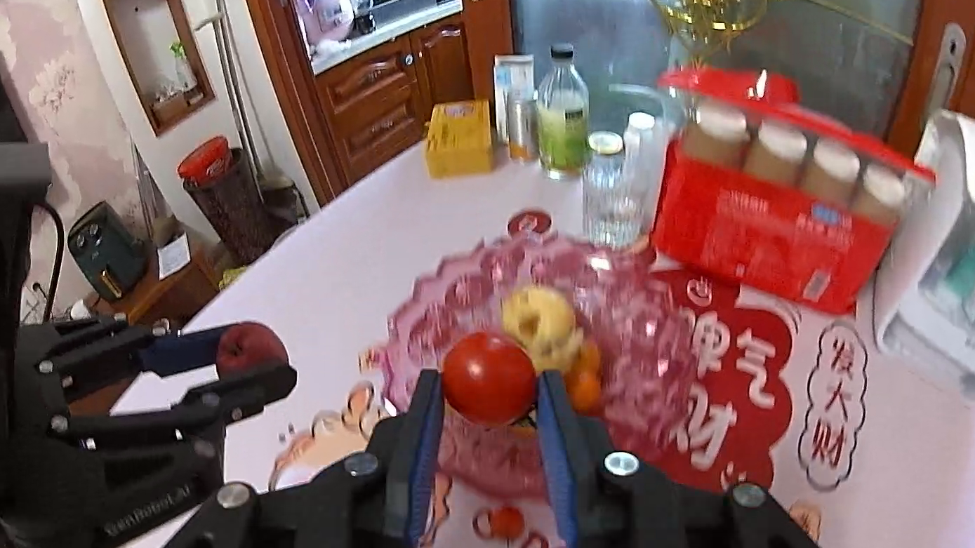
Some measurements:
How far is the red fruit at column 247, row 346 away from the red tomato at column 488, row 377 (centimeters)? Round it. Just about 12 cm.
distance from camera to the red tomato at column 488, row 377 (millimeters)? The red tomato at column 488, row 377 sits about 110 mm away.
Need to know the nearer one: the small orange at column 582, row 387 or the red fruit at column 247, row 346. That's the red fruit.
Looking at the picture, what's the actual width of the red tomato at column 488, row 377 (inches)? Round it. The red tomato at column 488, row 377: about 1 in.
